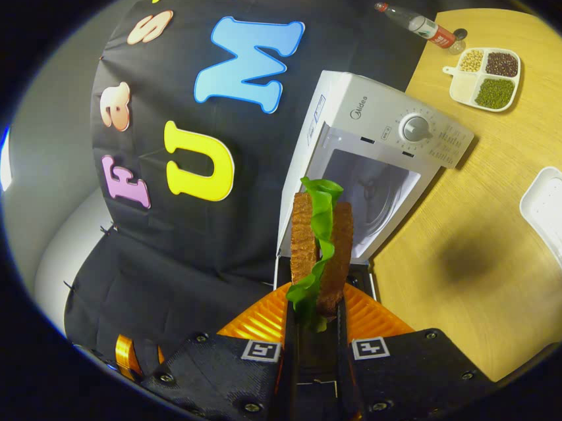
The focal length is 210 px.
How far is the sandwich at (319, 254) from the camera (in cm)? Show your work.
Physical size ≈ 3.4 cm
Edges: (291, 253), (350, 256)
Apparent size = √((350 - 291)² + (256 - 253)²) = 59 px
Distance from the camera = focal length × physical size / apparent size = 210 × 3.4 / 59 = 12.1 cm
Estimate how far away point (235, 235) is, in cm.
84.2
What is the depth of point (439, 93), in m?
0.347
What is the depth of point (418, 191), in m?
0.363
